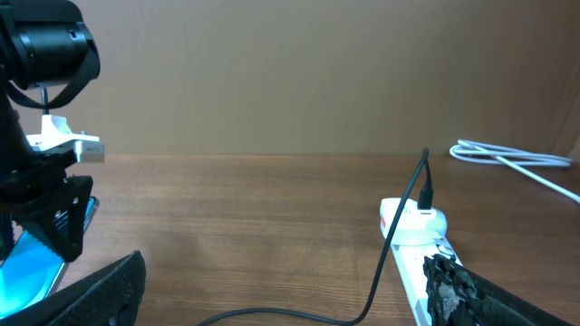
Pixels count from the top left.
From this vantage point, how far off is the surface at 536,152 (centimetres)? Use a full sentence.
The camera is separated from the surface at 536,152 by 62.2 centimeters.
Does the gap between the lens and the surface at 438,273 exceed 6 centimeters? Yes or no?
Yes.
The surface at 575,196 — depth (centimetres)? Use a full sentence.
Relative to the camera, the surface at 575,196 sits at a depth of 46.6 centimeters.
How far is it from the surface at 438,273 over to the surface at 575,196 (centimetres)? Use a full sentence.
Between the surface at 438,273 and the surface at 575,196, the distance is 56.0 centimeters.
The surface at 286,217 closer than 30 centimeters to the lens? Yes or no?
No.
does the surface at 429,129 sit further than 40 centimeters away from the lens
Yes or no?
Yes.
